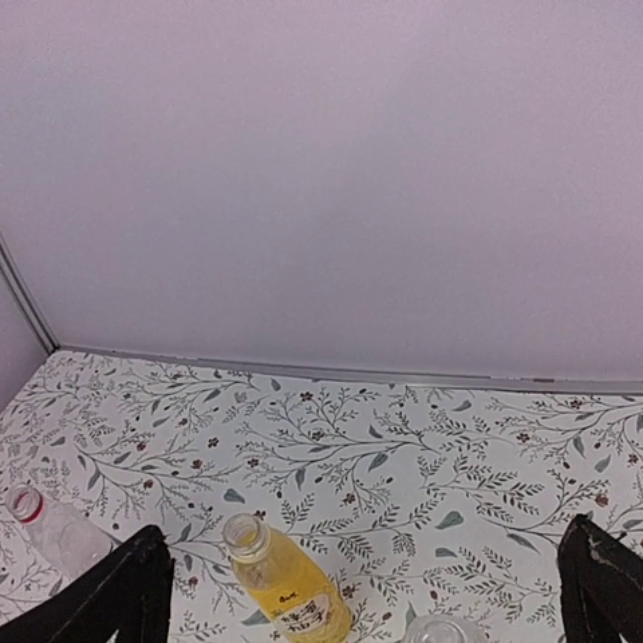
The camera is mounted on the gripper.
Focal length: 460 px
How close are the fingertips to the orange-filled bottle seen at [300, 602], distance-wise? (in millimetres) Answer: ~238 mm.
